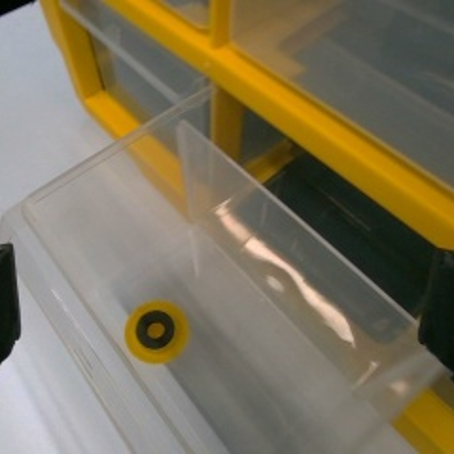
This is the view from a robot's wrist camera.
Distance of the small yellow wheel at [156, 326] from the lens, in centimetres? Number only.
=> 19.2
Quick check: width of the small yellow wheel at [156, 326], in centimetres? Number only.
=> 2.8
